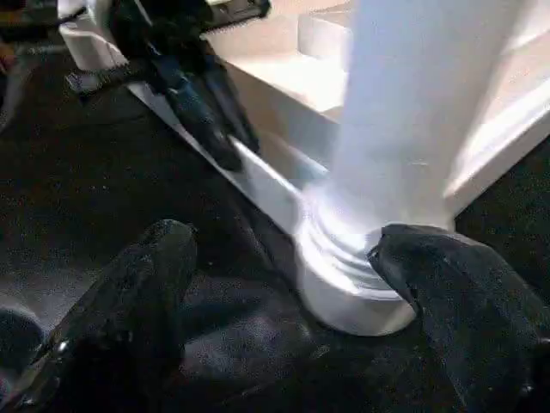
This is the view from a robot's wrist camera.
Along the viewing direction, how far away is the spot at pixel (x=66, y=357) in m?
Somewhere near 0.057 meters.
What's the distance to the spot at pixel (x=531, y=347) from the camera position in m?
The camera is 0.053 meters from the spot at pixel (x=531, y=347).
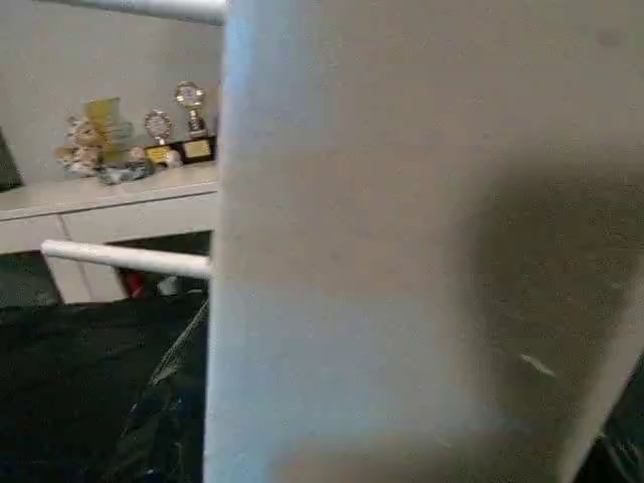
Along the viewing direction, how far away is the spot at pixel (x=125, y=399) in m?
Somewhere near 0.429 meters.
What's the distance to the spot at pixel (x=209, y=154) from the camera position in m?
The camera is 0.801 meters from the spot at pixel (x=209, y=154).
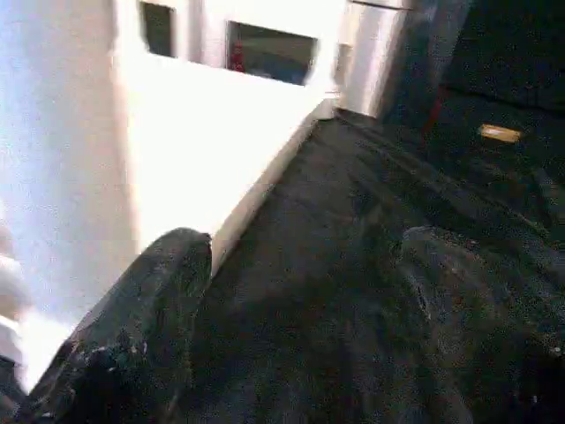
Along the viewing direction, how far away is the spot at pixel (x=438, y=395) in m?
Somewhere near 0.161 meters.
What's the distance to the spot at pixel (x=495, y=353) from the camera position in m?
The camera is 0.069 meters from the spot at pixel (x=495, y=353).
